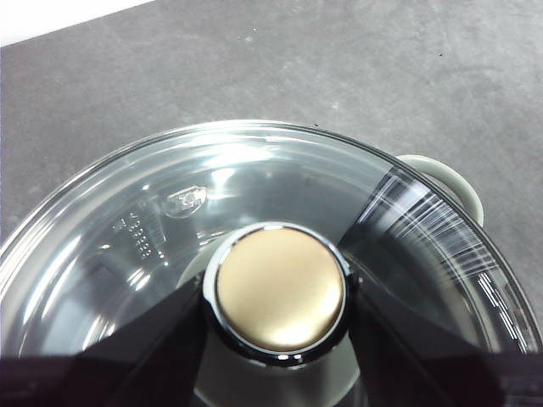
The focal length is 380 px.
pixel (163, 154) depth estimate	0.20 metres.
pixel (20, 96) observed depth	0.42 metres.
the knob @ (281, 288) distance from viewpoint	0.11 metres.
